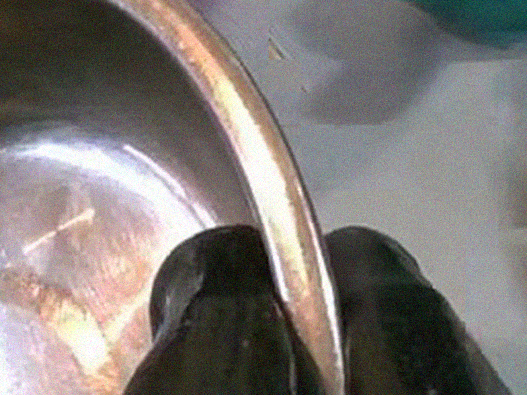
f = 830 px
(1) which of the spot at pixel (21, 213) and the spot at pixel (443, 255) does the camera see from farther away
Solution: It would be the spot at pixel (443, 255).
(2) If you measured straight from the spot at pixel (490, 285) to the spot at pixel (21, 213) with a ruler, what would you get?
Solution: Close to 9.1 cm.
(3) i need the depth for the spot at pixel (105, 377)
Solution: Maybe 12.8 cm.
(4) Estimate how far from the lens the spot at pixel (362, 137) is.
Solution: I'd say 21.8 cm.
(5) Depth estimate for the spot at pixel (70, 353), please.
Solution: Close to 13.4 cm.
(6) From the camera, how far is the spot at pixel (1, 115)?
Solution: Around 15.1 cm.
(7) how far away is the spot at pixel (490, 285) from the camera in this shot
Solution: The camera is 16.7 cm from the spot at pixel (490, 285).
